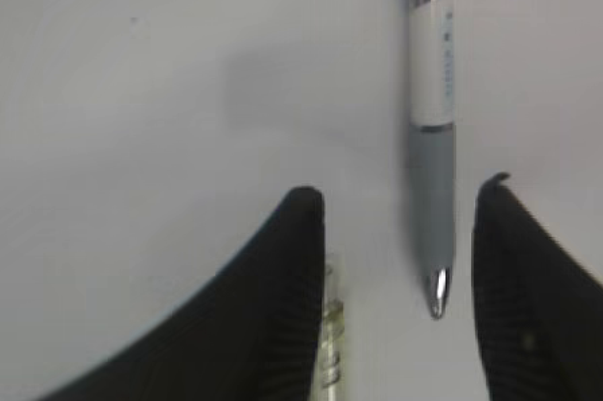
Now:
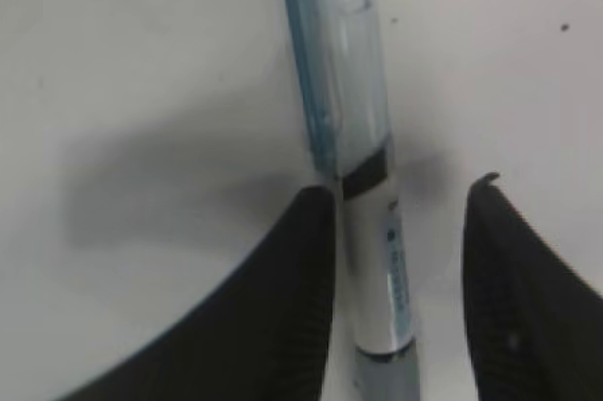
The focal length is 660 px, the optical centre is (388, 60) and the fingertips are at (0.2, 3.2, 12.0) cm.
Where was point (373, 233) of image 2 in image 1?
[432, 32]
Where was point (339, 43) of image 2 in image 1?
out of view
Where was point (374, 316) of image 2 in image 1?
[427, 95]
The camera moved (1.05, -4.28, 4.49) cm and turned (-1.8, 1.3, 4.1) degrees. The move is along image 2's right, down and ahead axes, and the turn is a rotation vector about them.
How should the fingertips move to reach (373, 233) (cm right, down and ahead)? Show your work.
Match in image 1: (432, 32)
Lens distortion: small
Without the rotation = (432, 32) rotated by (1.8, -1.3, -4.1) degrees = (414, 9)
Shift in y = 9 - 233 = -224 px
Pixels from centre = 9 - 60 = -51 px
Depth = (focal length * move down - pixels from centre * move ahead) / shift = (660 * (-4.28) - (-51) * 4.49) / (-224) = (-2824.8 - (-228.99)) / (-224) = -2595.81 / (-224) = 11.6 cm
Right of the camera = (x - centre x) * depth / focal length = (373 - 388) * 11.6 / 660 = -0.3 cm
Down from the camera = (y - centre y) * depth / focal length = (233 - 60) * 11.6 / 660 = 3.0 cm
Offset = (right, down, depth) - fingertips = (-0.3, 3.0, 11.6) - (0.2, 3.2, 12.0) = (-0.5, -0.2, -0.4) cm
Between the fingers? yes
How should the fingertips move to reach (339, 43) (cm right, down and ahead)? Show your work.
Match in image 1: out of view, so can't triangulate
Estimated depth ~ 11.2 cm
Right of the camera = (x - centre x) * depth / focal length = (339 - 388) * 11.2 / 660 = -0.8 cm
Down from the camera = (y - centre y) * depth / focal length = (43 - 60) * 11.2 / 660 = -0.3 cm
Offset = (right, down, depth) - fingertips = (-0.8, -0.3, 11.2) - (0.2, 3.2, 12.0) = (-1.0, -3.5, -0.8) cm
Between the fingers? no
